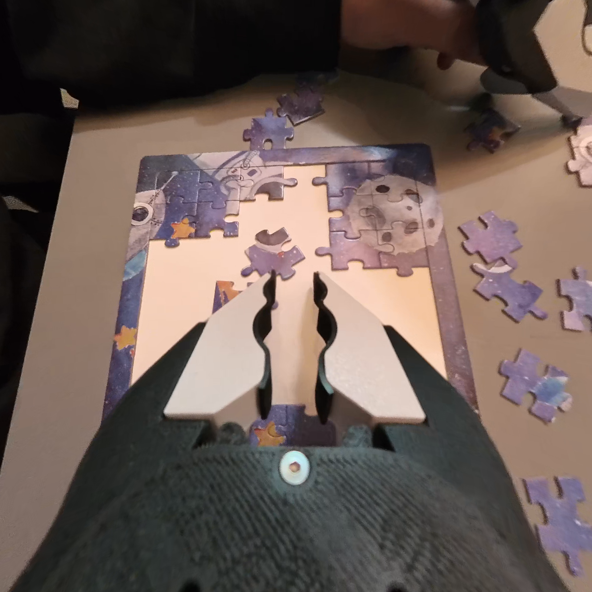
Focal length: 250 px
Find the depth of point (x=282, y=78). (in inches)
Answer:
About 8.1 inches from the camera.
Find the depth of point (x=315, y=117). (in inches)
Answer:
About 7.7 inches from the camera.
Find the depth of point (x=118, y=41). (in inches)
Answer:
About 6.8 inches from the camera.
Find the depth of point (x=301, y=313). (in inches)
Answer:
About 6.2 inches from the camera.
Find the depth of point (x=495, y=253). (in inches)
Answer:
About 6.4 inches from the camera.
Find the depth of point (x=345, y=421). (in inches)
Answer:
About 2.8 inches from the camera.
